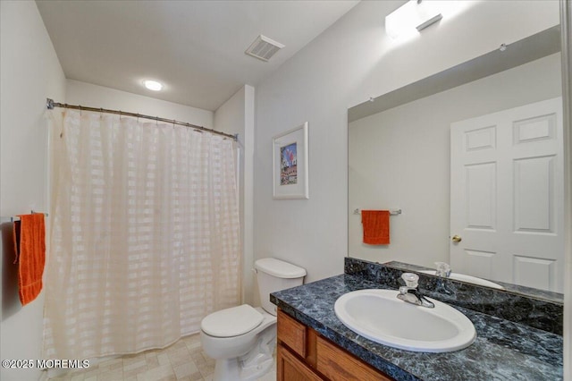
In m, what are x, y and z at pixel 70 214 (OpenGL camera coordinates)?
(-1.53, -0.17, -1.71)

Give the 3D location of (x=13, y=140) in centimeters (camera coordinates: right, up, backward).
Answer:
(-135, 25, -120)

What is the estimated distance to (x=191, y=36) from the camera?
1.71m

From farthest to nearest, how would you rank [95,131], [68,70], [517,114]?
[68,70], [95,131], [517,114]

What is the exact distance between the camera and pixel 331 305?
99 centimetres

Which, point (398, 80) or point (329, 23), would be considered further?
point (329, 23)

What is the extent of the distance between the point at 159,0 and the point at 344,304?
189cm

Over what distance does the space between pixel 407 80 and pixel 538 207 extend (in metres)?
0.75

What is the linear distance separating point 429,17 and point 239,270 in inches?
92.0

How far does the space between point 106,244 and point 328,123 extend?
186 centimetres

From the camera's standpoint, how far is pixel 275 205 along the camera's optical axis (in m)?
2.10

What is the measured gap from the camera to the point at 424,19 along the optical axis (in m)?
1.11

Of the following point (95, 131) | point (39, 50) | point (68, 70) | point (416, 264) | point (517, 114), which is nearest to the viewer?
point (517, 114)

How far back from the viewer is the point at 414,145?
3.84 feet

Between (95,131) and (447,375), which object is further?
(95,131)

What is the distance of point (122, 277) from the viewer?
1.88 meters

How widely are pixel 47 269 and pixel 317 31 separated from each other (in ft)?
8.08

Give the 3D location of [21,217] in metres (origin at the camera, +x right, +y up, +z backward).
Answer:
(-1.28, -0.13, -1.17)

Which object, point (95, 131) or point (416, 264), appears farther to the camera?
point (95, 131)

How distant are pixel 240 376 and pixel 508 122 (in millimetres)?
1978

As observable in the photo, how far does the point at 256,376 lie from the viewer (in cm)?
164

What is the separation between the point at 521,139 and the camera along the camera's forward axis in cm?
85

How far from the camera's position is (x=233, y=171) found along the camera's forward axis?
2426 millimetres
